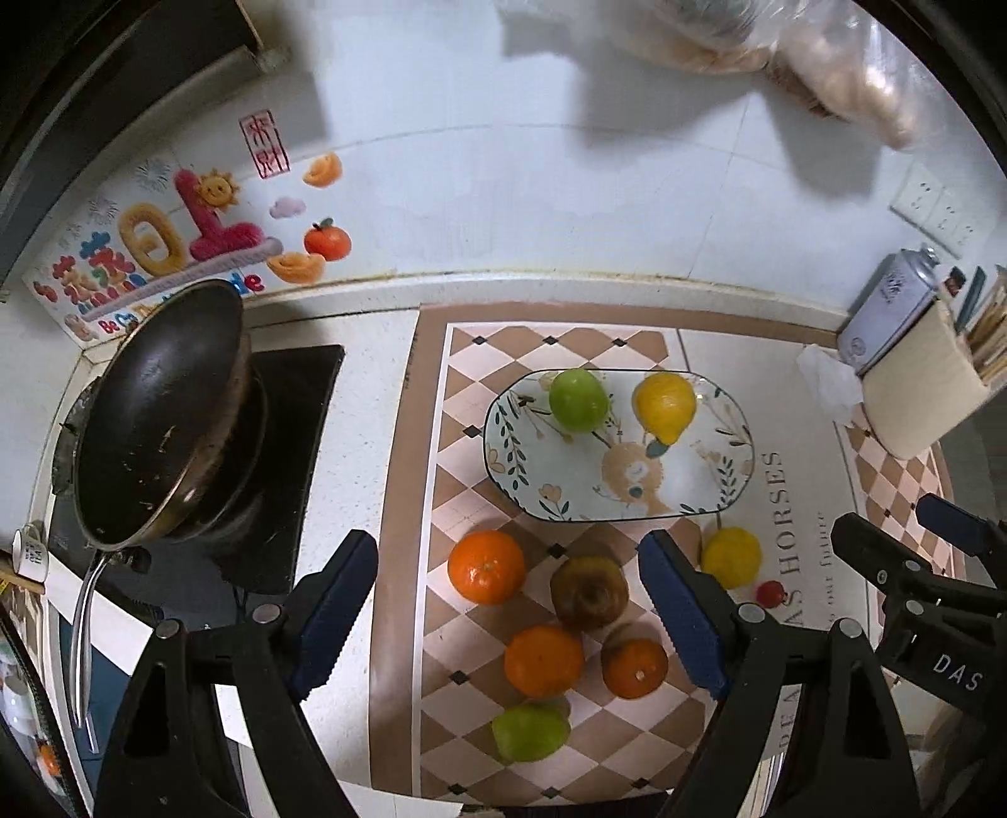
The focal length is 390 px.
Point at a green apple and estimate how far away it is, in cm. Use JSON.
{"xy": [578, 401], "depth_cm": 34.1}
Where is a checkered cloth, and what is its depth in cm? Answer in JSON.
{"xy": [624, 748], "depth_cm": 24.3}
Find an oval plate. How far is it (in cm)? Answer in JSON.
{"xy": [613, 472], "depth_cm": 35.8}
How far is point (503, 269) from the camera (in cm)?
43.8
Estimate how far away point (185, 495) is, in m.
0.23
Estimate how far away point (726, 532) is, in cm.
29.7
